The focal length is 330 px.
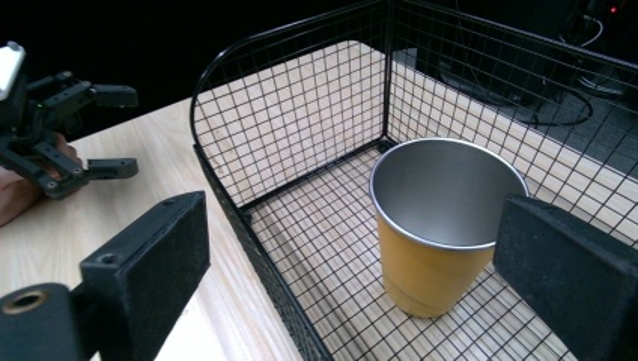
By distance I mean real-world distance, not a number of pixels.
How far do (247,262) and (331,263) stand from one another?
0.078m

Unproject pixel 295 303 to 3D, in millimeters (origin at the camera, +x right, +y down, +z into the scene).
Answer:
(-11, 61, 161)

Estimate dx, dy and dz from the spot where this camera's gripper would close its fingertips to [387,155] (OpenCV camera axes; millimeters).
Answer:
(34, -22, 93)

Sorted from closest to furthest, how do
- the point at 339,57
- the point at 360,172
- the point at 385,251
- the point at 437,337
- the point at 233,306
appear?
the point at 385,251 < the point at 437,337 < the point at 233,306 < the point at 360,172 < the point at 339,57

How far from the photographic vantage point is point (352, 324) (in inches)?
9.80

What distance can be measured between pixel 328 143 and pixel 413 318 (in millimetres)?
228

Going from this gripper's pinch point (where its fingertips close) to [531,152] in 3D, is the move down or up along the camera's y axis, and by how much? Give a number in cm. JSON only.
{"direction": "up", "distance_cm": 3.7}

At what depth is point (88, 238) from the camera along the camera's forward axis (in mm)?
338

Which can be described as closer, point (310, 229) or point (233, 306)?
point (233, 306)

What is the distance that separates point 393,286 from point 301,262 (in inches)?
3.65

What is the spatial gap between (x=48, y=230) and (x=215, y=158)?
0.629 ft

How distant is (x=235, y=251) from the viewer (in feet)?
1.016

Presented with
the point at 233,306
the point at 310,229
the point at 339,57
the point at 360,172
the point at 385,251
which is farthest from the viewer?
the point at 339,57

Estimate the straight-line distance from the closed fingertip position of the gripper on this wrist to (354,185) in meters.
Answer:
0.242

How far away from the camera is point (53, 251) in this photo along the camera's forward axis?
330mm

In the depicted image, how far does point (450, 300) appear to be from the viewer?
0.697 ft

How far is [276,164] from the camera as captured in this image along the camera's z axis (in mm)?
390

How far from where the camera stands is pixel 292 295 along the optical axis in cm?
16.5

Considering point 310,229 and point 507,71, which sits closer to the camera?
point 310,229

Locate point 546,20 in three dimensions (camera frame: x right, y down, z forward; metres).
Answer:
(0.900, -0.631, 1.278)

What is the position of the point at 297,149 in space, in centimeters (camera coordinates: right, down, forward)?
(-2.6, -3.8, 40.5)

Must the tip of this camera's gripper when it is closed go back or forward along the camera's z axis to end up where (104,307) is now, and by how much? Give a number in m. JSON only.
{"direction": "back", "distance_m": 0.056}

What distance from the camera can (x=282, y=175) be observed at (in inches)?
14.81

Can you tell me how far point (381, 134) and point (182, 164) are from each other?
0.248 metres

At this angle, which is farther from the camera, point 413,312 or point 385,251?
point 413,312

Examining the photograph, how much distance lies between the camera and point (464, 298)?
0.831 ft

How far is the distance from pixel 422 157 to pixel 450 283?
82mm
